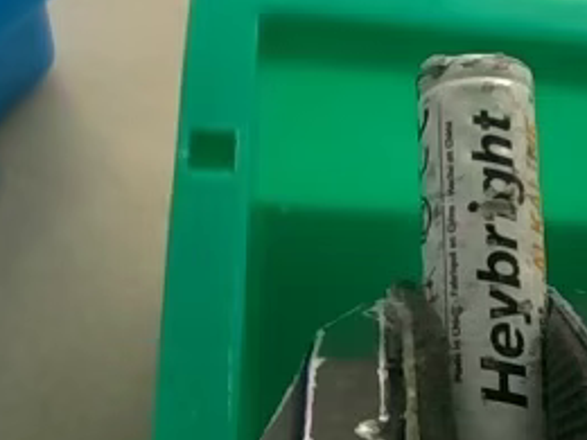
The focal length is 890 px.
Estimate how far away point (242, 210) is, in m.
0.124
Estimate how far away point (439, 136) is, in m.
0.100
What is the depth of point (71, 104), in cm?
20.8
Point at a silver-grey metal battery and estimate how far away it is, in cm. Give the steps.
Pixel: (479, 269)
Edge pixels: (425, 277), (545, 269)
Size in the image = sqrt((545 - 425)**2 + (277 - 269)**2) = 120 px
Real size ~ 1.3 cm
Distance from the camera = focal length * real size / size in the image = 890 * 1.3 / 120 = 9.6 cm
